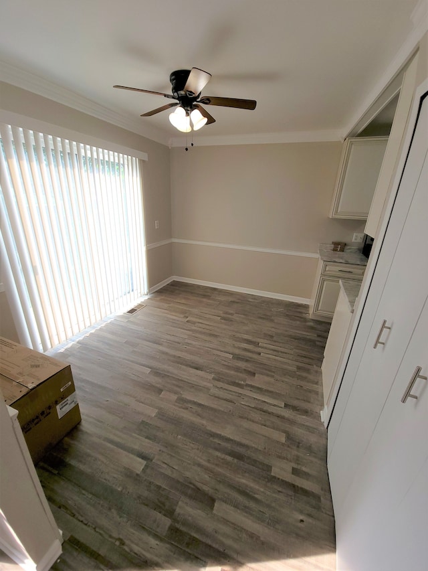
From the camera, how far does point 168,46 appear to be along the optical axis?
56.8 inches

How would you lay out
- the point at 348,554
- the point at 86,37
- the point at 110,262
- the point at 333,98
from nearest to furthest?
the point at 348,554 < the point at 86,37 < the point at 333,98 < the point at 110,262

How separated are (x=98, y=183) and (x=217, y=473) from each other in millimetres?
2980

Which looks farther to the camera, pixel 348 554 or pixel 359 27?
pixel 359 27

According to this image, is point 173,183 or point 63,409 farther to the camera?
point 173,183

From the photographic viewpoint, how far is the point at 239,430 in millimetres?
1659

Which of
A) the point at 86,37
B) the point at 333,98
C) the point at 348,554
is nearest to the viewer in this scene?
the point at 348,554

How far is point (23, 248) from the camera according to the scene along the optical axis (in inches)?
77.5

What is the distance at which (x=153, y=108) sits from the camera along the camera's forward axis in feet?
8.15

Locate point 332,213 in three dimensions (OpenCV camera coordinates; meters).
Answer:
(1.62, -0.98, 3.06)

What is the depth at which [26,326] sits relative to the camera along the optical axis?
2098mm

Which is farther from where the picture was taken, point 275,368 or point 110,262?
point 110,262

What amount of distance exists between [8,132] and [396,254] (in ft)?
9.07

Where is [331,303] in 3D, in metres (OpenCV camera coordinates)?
(1.64, 0.25, 3.11)

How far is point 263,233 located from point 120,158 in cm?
231

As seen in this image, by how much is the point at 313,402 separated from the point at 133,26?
9.49ft

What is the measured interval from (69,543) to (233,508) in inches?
32.4

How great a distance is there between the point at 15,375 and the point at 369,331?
2063mm

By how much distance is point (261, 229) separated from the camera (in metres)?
3.69

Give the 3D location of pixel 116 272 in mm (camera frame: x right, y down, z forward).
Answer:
(-1366, -186, 3098)

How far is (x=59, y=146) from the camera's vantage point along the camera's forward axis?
2.13 meters

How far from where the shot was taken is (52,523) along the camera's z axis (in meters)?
1.02

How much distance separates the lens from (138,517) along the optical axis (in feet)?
3.89
